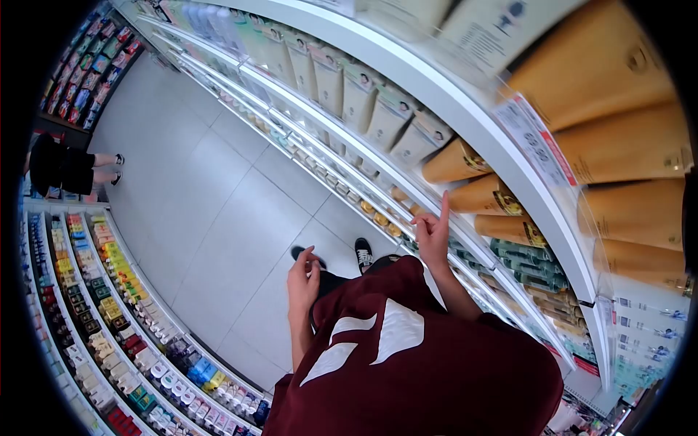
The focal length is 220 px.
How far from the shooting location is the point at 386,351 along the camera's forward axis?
0.246 metres

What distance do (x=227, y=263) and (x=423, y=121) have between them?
1.609 metres

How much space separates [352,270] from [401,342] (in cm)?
127.7

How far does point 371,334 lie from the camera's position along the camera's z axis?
1.032 feet

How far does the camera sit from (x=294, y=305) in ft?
1.451

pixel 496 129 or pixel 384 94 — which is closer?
pixel 496 129

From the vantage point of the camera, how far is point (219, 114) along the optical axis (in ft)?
4.308

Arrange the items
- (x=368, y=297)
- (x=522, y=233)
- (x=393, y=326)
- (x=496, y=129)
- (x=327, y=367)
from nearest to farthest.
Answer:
(x=496, y=129)
(x=327, y=367)
(x=393, y=326)
(x=522, y=233)
(x=368, y=297)

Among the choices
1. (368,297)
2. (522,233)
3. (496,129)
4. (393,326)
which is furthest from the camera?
(368,297)

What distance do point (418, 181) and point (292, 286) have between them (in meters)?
0.351

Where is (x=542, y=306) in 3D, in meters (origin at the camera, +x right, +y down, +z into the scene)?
(0.588, 0.268, 0.495)

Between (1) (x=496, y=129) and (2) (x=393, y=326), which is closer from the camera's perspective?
(1) (x=496, y=129)

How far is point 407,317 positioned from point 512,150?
252 millimetres

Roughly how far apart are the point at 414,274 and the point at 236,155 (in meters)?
1.478

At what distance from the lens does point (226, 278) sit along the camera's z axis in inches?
55.76

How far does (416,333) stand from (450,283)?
19.5cm

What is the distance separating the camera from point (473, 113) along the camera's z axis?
155 millimetres

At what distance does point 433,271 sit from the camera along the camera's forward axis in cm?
42.7

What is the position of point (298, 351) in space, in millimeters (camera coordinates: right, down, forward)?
(-132, 277, 410)

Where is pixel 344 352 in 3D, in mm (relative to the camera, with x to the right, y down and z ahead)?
(-21, 179, 271)

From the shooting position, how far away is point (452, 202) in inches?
18.45

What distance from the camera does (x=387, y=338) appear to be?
27.1 cm
